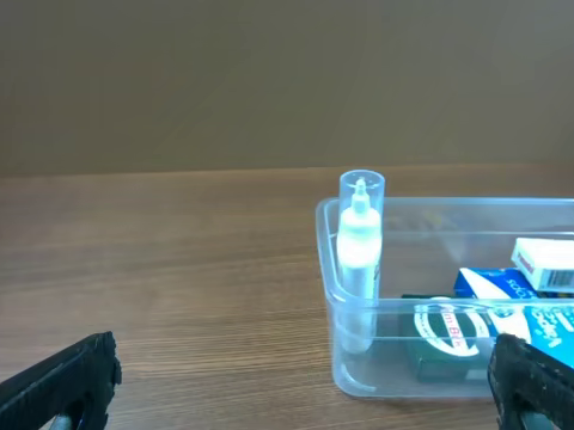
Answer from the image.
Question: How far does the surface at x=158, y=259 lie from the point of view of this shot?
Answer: 42.0 centimetres

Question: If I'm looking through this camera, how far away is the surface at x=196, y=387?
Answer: 28.3 centimetres

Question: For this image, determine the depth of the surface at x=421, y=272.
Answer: 35.3 centimetres

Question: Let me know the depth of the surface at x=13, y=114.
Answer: 56.4 centimetres

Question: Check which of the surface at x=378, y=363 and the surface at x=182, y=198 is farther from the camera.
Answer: the surface at x=182, y=198

